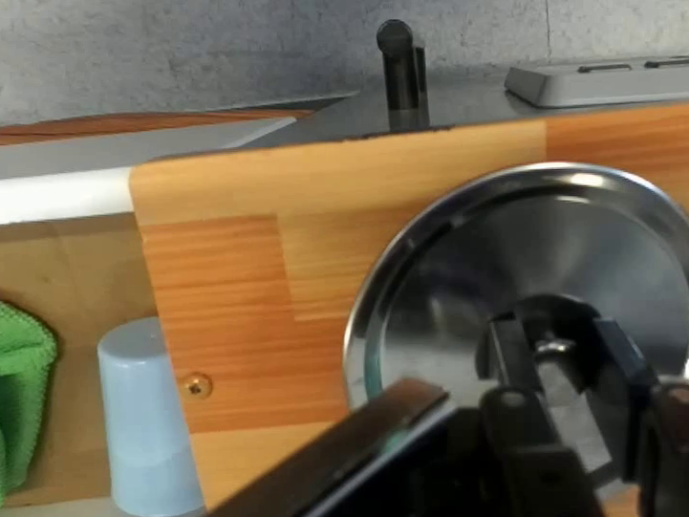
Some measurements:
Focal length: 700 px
The camera depth at the surface at (x=199, y=310) is 19.3 centimeters.
From where the picture was taken, the surface at (x=185, y=471) is about 26.9 centimeters away.
Comparing the surface at (x=553, y=478) and the surface at (x=206, y=261), the smaller distance from the camera belongs to the surface at (x=553, y=478).
